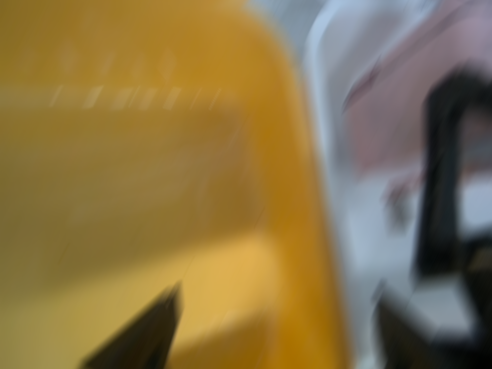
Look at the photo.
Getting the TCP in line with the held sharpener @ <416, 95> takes 8 centimetres right and 8 centimetres up.
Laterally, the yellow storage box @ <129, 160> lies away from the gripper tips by 10 centimetres left.
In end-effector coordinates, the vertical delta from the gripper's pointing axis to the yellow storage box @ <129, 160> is 4 centimetres up.
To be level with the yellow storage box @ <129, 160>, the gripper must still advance 7 centimetres.
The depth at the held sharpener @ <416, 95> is 11 centimetres.
